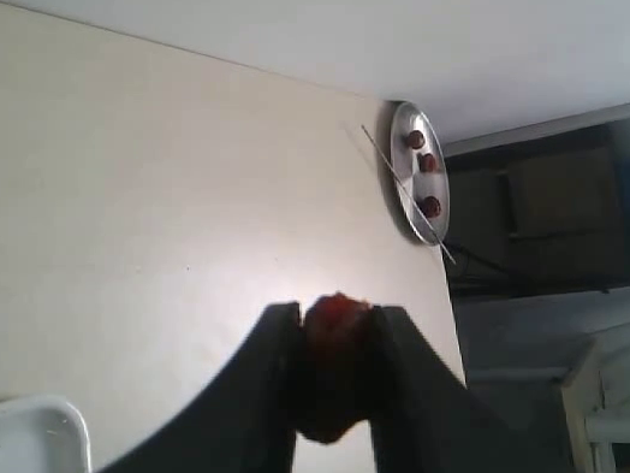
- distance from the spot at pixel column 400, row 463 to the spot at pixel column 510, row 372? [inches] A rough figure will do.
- 83 inches
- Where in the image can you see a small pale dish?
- column 405, row 202
